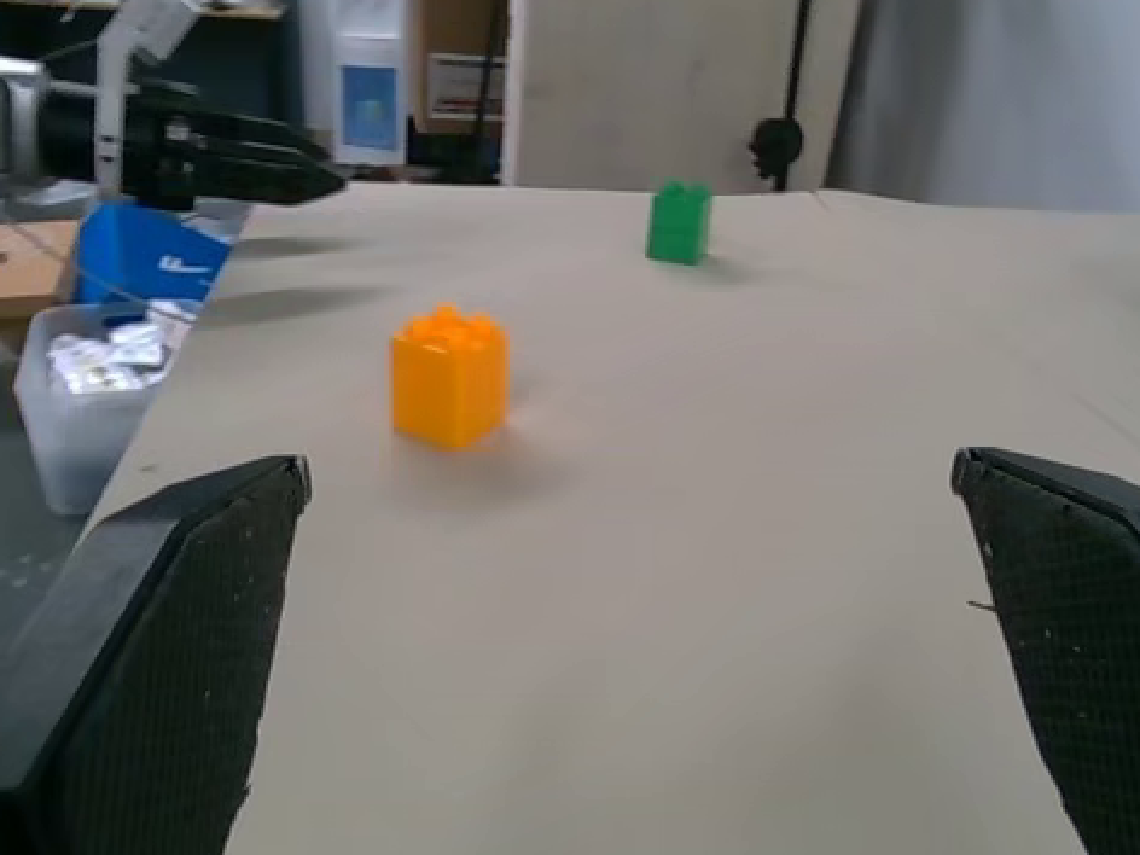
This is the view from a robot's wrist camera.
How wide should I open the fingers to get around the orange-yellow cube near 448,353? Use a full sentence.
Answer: From the image, the width of the orange-yellow cube near 448,353 is estimated at 4.2 centimeters.
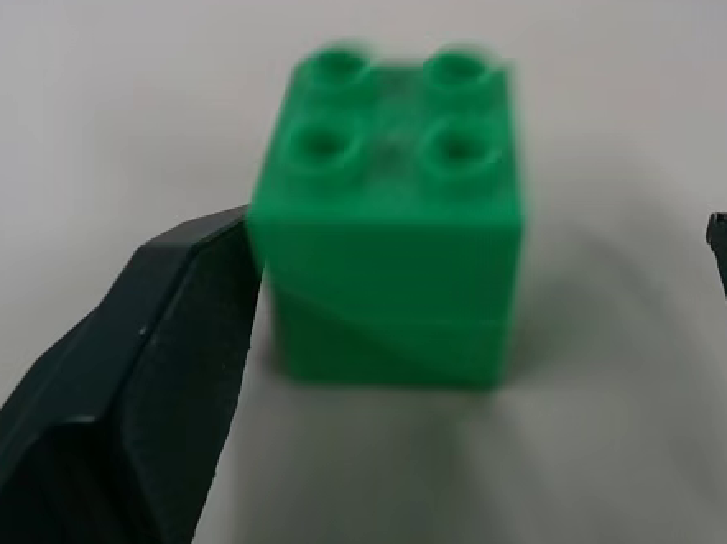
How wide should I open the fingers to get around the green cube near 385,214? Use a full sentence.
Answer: From the image, the width of the green cube near 385,214 is estimated at 3.2 centimeters.
